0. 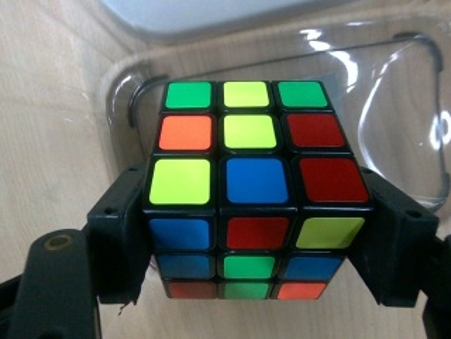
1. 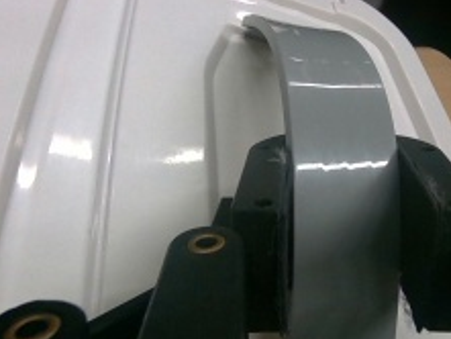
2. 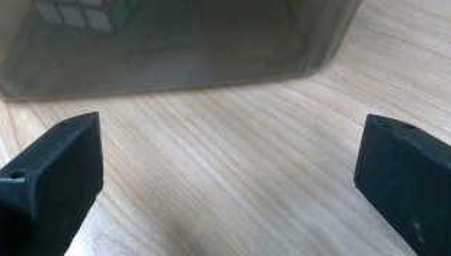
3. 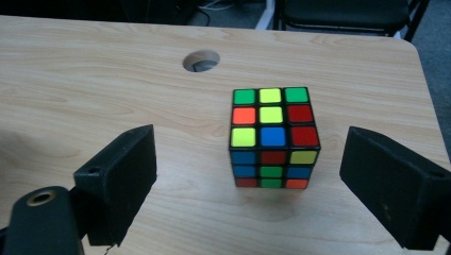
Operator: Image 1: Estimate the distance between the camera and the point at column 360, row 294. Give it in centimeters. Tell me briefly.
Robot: That's 8.9 cm.
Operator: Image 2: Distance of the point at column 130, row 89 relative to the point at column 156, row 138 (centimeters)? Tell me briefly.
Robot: I get 3.1 cm.
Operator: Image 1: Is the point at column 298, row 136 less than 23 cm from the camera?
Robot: Yes.
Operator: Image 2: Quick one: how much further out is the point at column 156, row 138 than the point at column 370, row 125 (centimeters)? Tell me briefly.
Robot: The gap is 5.7 cm.
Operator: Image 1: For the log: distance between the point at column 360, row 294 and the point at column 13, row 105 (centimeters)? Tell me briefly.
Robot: Roughly 8.4 cm.
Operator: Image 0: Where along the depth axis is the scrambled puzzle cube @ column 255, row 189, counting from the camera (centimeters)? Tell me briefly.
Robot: It's about 7.7 cm away.
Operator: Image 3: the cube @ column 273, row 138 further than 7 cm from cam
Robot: Yes.
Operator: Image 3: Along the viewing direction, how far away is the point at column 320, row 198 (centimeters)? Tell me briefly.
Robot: Depth: 17.3 cm.
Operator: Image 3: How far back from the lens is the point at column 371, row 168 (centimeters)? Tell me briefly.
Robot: 8.2 cm.
